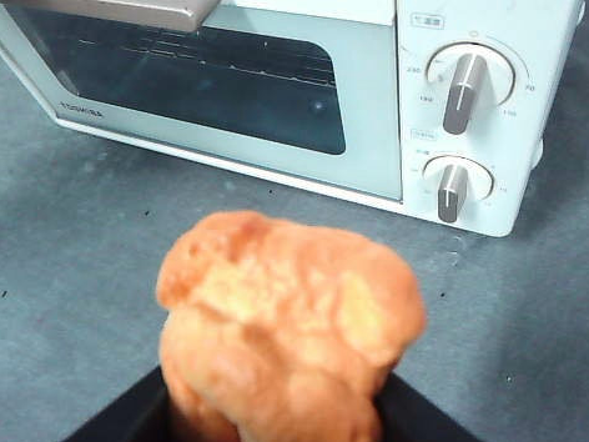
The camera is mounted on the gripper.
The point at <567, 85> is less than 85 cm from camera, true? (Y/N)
Y.

